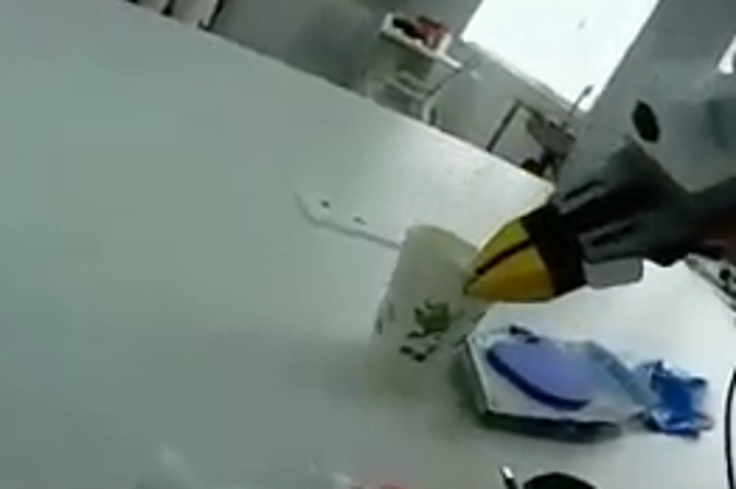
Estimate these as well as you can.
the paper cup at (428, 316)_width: 6 centimeters
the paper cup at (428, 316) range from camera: 35 centimeters
